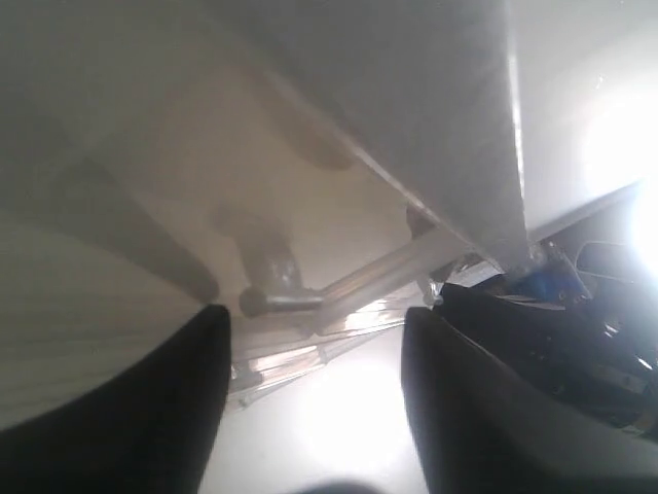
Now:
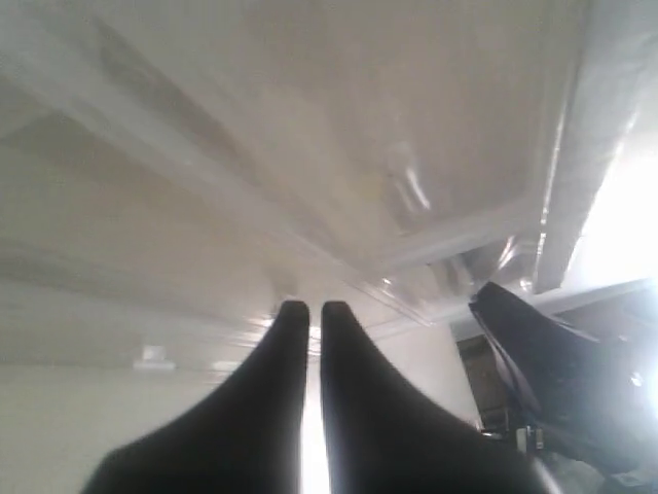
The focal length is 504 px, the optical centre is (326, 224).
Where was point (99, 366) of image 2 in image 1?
hidden
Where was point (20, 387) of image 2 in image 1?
out of view
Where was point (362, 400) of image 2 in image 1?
on the gripper
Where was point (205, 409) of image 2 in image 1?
on the gripper
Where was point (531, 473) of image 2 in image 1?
on the gripper
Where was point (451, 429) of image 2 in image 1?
on the gripper
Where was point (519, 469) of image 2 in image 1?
on the gripper
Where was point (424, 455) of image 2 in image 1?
on the gripper
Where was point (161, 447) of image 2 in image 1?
on the gripper
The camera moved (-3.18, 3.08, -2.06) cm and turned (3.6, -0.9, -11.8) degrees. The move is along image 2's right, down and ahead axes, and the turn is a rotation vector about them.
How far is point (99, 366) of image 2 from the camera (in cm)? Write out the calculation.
In image 1: hidden, so can't triangulate
Depth ≈ 25.4 cm
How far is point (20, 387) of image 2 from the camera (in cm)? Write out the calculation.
In image 1: out of view, so can't triangulate
Depth ≈ 21.6 cm
